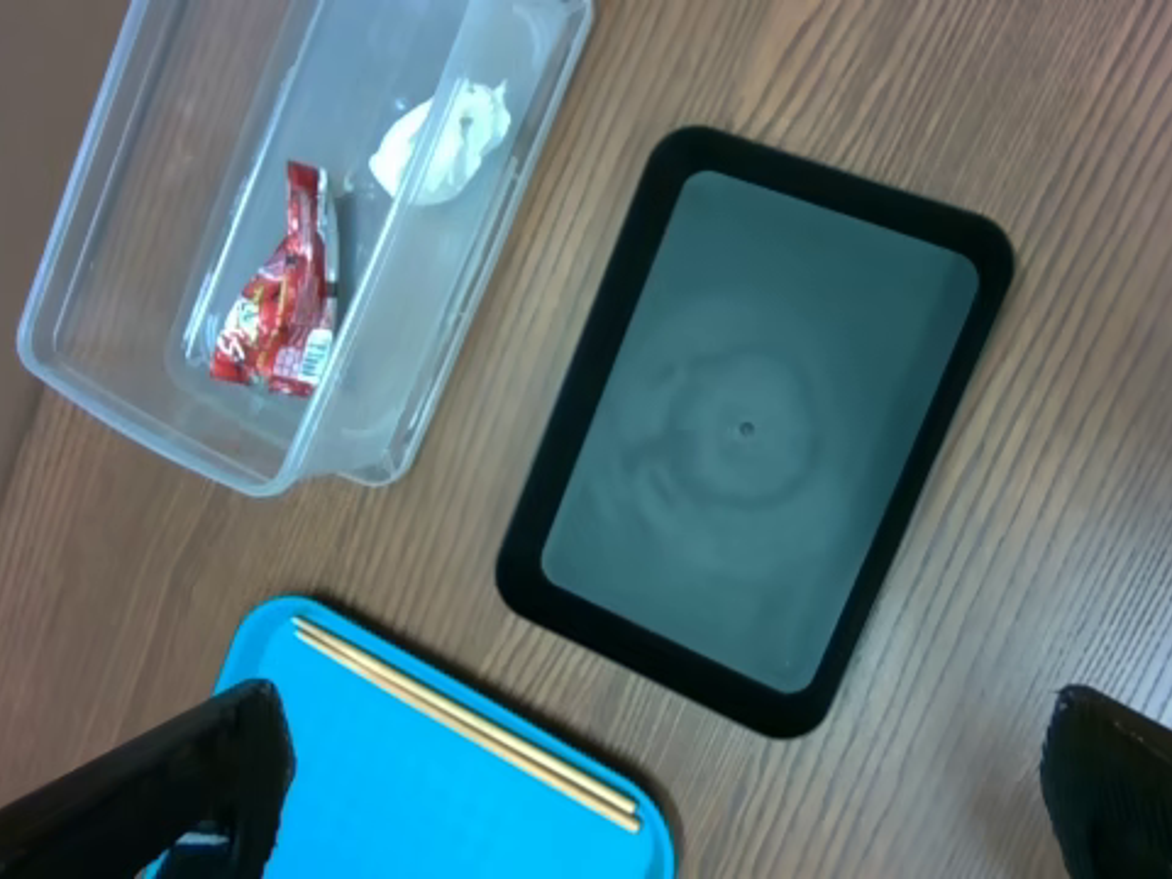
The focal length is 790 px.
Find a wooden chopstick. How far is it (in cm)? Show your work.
Location: (518, 753)
Endpoints: (296, 624), (637, 819)
Span in the image = sqrt((637 - 296)**2 + (819 - 624)**2) = 393 px
Actual span ~ 24.0 cm
Distance from the camera = focal length * actual span / span in the image = 790 * 24.0 / 393 = 48.2 cm
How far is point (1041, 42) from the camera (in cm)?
39.4
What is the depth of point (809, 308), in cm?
42.1
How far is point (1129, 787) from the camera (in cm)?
7.8
